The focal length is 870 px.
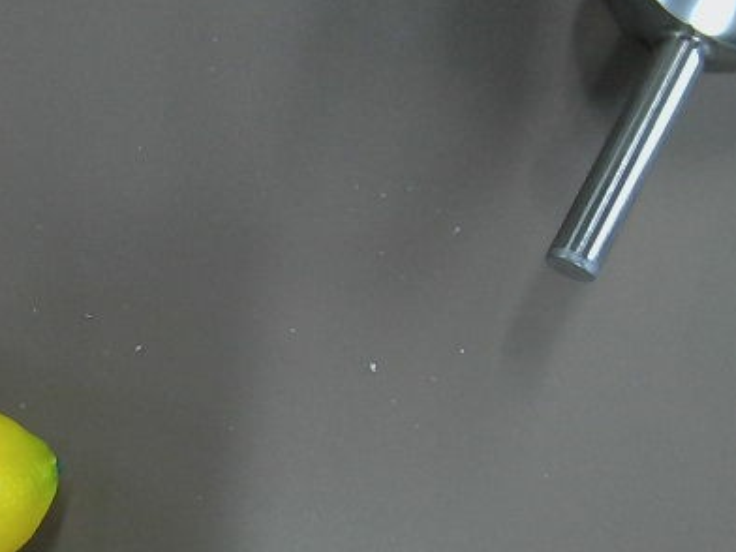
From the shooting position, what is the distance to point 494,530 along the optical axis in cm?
36.0

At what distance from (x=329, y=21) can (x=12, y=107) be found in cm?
13.6

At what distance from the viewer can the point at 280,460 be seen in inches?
13.97

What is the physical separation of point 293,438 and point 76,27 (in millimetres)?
193

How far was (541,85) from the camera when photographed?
36.6 cm

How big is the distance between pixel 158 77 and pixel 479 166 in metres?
0.137

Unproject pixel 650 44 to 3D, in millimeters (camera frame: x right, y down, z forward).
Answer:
(106, -88, 344)

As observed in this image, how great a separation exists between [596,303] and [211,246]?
0.160 meters

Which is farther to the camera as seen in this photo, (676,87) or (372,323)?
(372,323)

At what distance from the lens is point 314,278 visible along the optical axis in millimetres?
358

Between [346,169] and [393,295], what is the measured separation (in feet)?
0.182

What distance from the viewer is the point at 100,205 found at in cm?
35.3

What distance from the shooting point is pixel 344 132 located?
36.1 cm

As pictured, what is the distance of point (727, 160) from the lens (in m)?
0.370

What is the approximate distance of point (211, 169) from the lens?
14.04 inches

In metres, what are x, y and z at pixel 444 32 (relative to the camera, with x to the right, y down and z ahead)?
(0.031, -0.100, 0.365)

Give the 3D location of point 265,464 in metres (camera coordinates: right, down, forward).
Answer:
(-0.042, 0.078, 0.354)

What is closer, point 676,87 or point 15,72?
point 676,87

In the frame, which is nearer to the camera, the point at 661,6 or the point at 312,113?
the point at 661,6

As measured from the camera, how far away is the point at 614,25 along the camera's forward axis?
1.212 feet

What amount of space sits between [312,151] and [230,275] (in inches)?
2.42
